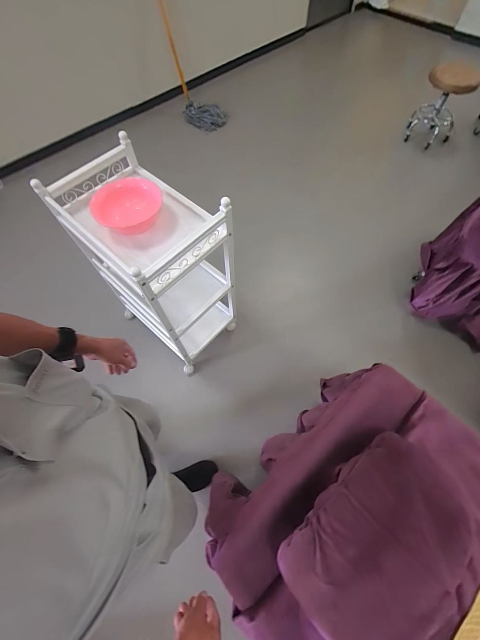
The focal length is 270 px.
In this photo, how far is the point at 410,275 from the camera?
162.4 centimetres

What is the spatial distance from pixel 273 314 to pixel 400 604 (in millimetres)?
1226

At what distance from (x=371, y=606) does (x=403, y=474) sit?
22.7 cm

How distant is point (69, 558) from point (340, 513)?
0.477 metres

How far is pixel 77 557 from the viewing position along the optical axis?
0.790ft

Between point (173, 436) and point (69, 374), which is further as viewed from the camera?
point (173, 436)

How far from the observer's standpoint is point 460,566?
1.681ft

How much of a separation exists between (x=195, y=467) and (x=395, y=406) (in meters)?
0.882

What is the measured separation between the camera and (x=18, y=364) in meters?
0.284

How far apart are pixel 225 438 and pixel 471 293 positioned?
131.8 centimetres

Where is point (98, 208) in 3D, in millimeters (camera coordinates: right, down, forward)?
(-509, -400, 984)

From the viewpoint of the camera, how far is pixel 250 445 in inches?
50.65

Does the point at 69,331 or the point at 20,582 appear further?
the point at 69,331

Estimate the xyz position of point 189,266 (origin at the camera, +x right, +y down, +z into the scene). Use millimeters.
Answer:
(-156, -166, 856)

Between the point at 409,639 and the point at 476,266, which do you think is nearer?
the point at 409,639

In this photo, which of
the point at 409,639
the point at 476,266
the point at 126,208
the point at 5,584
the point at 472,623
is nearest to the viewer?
the point at 5,584

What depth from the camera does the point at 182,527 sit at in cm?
66.7

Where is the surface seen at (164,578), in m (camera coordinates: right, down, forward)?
(-0.249, 0.849, 0.901)

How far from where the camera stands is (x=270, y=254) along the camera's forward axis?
1795 mm

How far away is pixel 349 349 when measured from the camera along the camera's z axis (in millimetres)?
1447

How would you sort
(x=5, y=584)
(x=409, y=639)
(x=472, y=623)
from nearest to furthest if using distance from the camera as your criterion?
(x=5, y=584), (x=409, y=639), (x=472, y=623)

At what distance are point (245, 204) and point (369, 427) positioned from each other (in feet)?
4.578

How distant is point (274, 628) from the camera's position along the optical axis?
20.81 inches
